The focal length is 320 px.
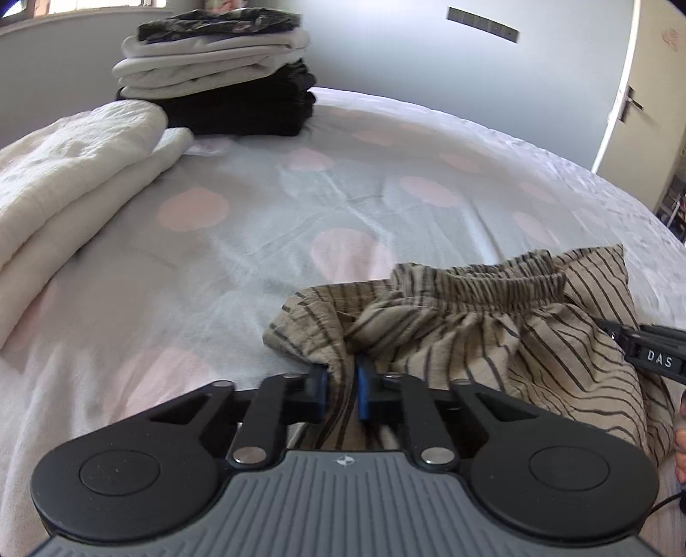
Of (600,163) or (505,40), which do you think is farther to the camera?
(600,163)

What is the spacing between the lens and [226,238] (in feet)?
0.763

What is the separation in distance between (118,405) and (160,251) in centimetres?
12.5

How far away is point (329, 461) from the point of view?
2.30 inches

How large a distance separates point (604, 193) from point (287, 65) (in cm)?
91.6

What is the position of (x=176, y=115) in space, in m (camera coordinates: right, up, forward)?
(-0.249, 0.252, 0.374)

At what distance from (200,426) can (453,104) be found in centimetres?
194.4

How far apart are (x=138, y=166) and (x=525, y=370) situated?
0.359 metres

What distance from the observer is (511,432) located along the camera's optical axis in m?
0.063

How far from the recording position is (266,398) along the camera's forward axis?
0.279 feet

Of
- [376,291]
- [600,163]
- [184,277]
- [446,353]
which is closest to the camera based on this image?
[446,353]

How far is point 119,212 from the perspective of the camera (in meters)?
0.238

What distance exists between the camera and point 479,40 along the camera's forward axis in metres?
1.276

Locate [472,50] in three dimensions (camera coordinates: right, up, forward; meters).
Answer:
(0.715, 1.323, 1.327)

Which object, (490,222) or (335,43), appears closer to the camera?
(490,222)

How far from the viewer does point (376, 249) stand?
255 millimetres

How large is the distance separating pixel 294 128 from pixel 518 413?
0.457 metres

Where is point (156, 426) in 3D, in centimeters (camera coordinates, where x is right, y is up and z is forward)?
(-4.6, -3.4, 6.2)

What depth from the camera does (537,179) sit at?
21.44 inches

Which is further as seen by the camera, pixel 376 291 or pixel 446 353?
pixel 376 291

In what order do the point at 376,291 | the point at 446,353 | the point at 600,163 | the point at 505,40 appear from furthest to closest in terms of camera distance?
the point at 600,163
the point at 505,40
the point at 376,291
the point at 446,353

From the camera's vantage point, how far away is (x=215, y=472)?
0.170ft

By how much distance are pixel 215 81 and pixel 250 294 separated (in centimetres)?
34.5
